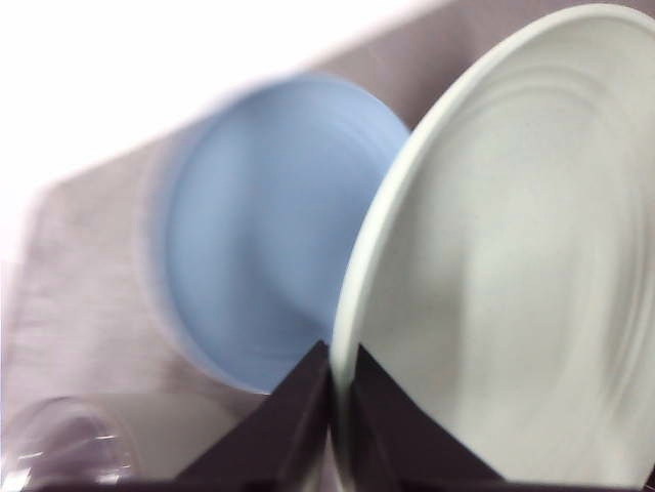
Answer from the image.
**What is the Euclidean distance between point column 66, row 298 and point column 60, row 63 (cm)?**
33.6 centimetres

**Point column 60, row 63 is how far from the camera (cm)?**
54.6 centimetres

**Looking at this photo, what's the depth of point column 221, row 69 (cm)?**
53.6 centimetres

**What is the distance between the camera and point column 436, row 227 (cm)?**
14.0 centimetres

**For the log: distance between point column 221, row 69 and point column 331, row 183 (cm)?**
30.3 centimetres

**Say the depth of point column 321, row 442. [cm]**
9.7 centimetres

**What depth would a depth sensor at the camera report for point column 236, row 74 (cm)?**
54.3 centimetres

